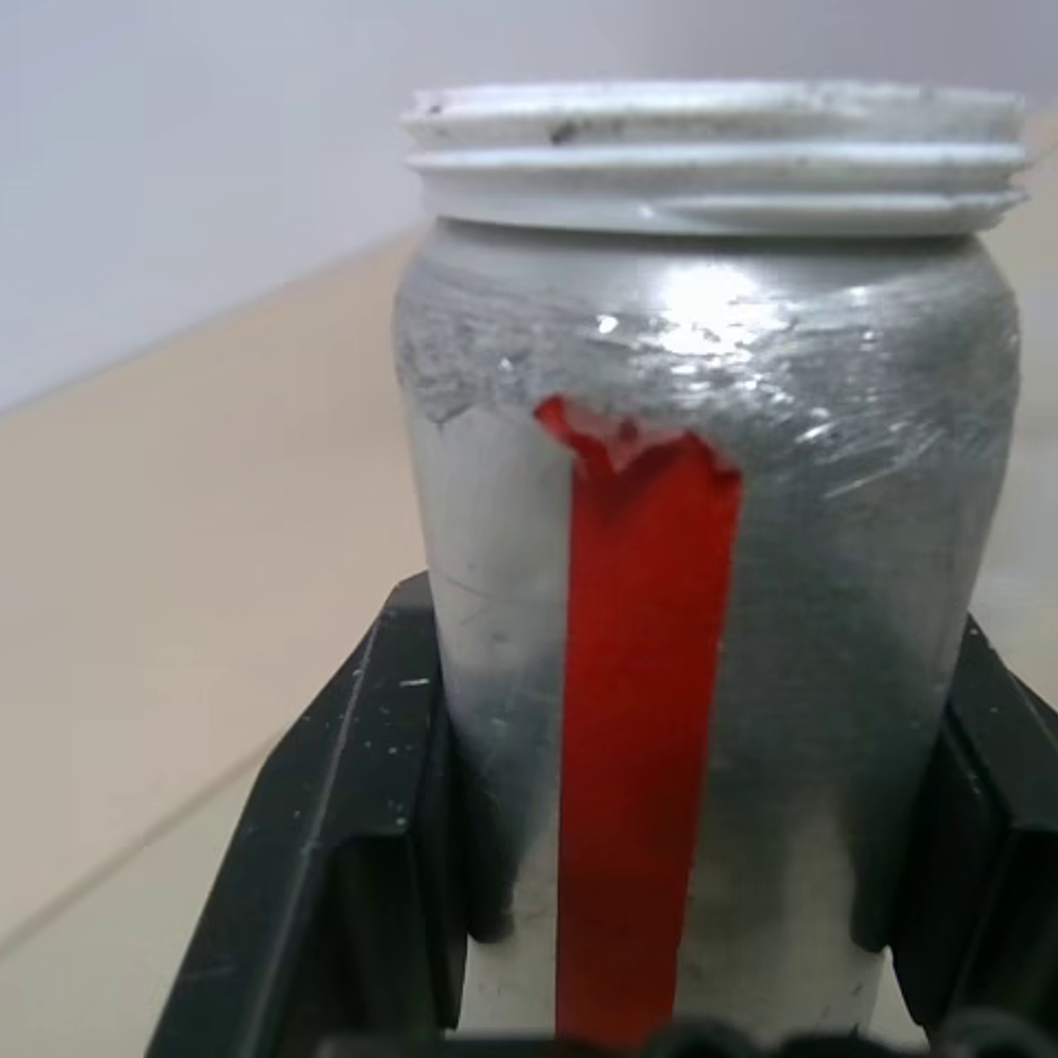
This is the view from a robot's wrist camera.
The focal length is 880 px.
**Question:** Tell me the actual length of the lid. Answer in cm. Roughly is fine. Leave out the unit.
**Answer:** 4

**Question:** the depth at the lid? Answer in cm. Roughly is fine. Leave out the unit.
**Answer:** 5

